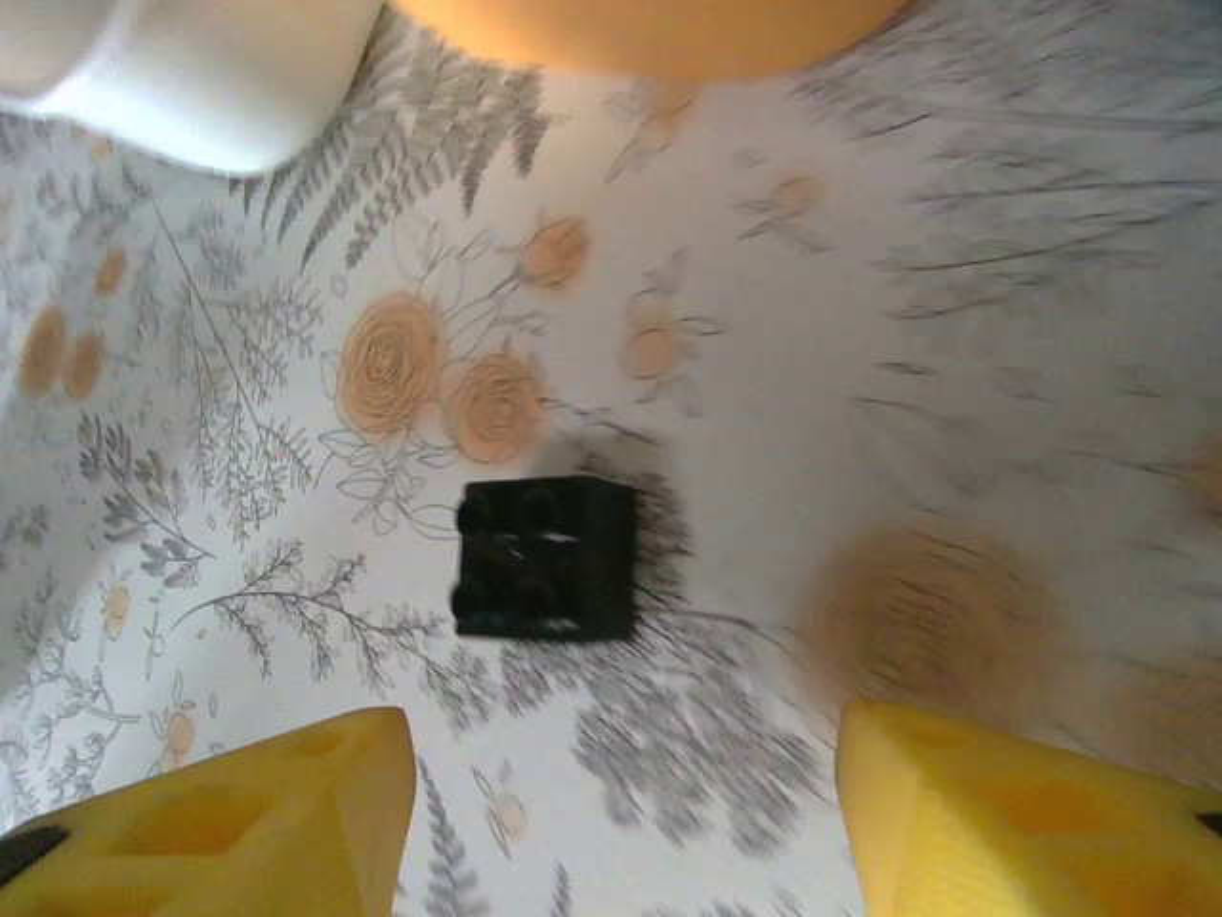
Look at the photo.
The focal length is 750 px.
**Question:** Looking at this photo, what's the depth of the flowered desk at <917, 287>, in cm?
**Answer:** The camera is 13.3 cm from the flowered desk at <917, 287>.

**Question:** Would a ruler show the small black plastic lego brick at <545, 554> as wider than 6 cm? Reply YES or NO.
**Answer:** NO

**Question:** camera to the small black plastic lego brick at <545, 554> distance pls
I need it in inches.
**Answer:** Roughly 5.6 in from the viewpoint.

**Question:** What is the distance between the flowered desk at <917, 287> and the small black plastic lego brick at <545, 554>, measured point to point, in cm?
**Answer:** Just about 8.4 cm.

